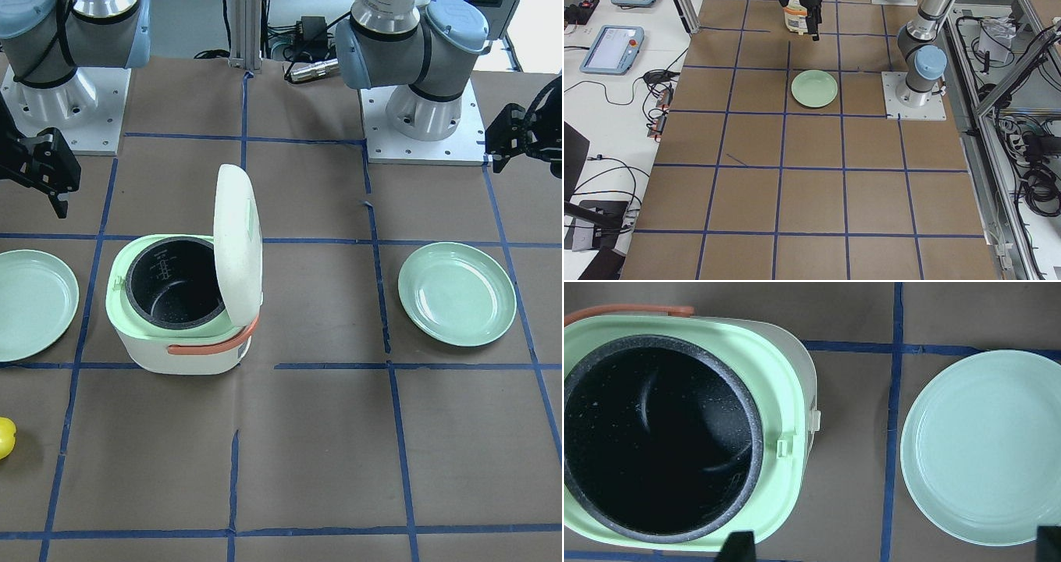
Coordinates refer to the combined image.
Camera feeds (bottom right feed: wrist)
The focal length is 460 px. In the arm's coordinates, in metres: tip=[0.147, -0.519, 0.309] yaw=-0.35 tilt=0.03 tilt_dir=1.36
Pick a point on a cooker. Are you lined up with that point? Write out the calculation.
Cooker: at (788, 371)
Going straight down, the gripper lands at: (874, 407)
Error right in the image ≈ -0.059 m
Error up in the image ≈ 0.050 m
Image right, in the arm's axes = (cos(yaw), sin(yaw)) = (cos(-0.35), sin(-0.35)) = (0.939, -0.343)
Image up, in the arm's axes = (-sin(yaw), cos(yaw)) = (0.343, 0.939)
Move = error right × image right + error up × image up = -0.059 × (0.939, -0.343) + 0.050 × (0.343, 0.939) = (-0.038, 0.067) m
New position = tip + move = (0.147, -0.519) + (-0.038, 0.067) = (0.109, -0.452) m
Distance to move = √((-0.038)² + 0.067²) = 0.077 m
Lined up (within 0.02 m)? 0.077 ≥ 0.02, so no
